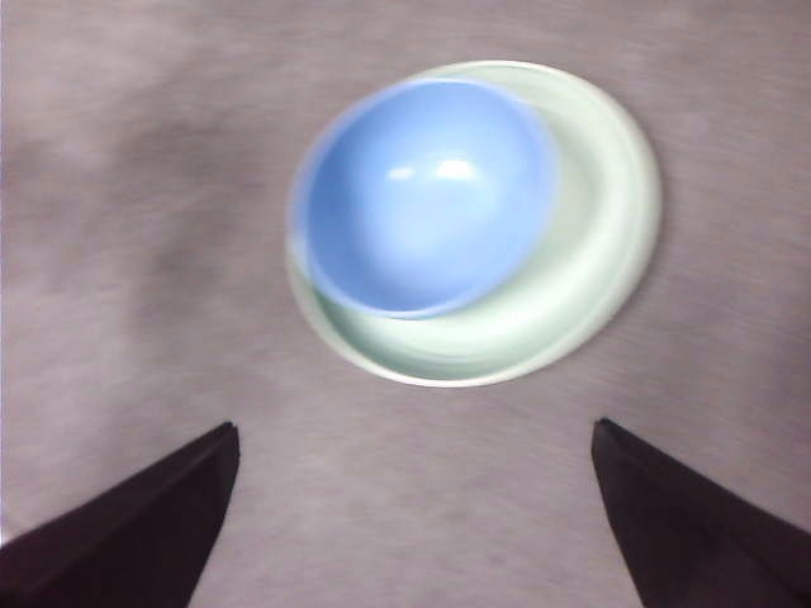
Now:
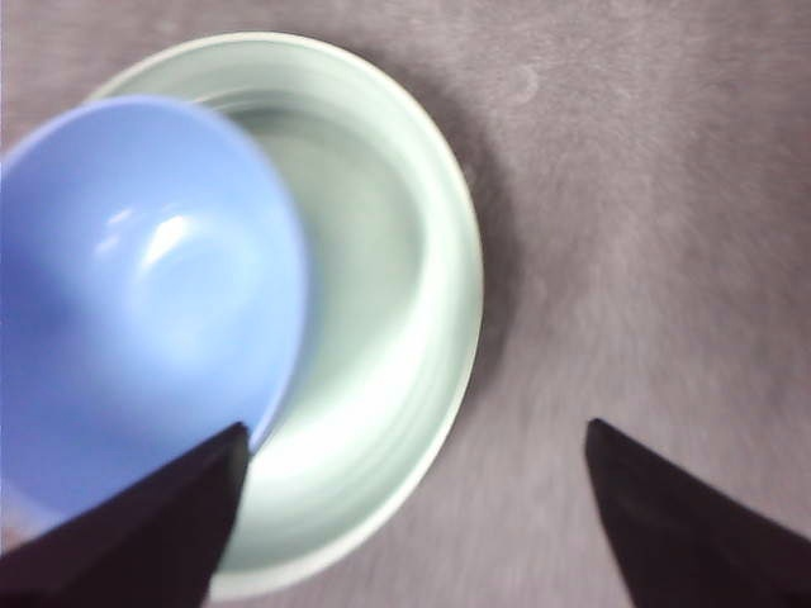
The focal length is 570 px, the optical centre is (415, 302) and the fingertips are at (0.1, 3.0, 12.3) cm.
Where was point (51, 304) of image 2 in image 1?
[347, 199]
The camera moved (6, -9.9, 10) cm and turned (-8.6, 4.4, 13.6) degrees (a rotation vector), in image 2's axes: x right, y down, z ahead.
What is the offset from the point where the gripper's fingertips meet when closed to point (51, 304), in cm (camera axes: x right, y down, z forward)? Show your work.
Match in image 1: (347, 199)
Lens distortion: small
Corrected for the turn = (347, 199) rotated by (8.6, -4.4, -13.6) degrees = (265, 132)
Shift in x = 265 - 51 = 214 px
Pixels from centre = 265 - 415 = -150 px
Depth = (focal length × move right - pixels from centre × move ahead) / shift = (570 × 6 - (-150) × 10) / 214 = (3420 - (-1500)) / 214 = 4920 / 214 = 23.0 cm
Right of the camera = (x - centre x) × depth / focal length = (51 - 415) × 23.0 / 570 = -14.7 cm
Down from the camera = (y - centre y) × depth / focal length = (304 - 302) × 23.0 / 570 = 0.1 cm
From the fingertips = (right, down, depth) - fingertips = (-14.7, 0.1, 23.0) - (0.1, 3.0, 12.3) = (-14.8, -2.9, 10.7) cm
Would closing now pinch that exact spot? no
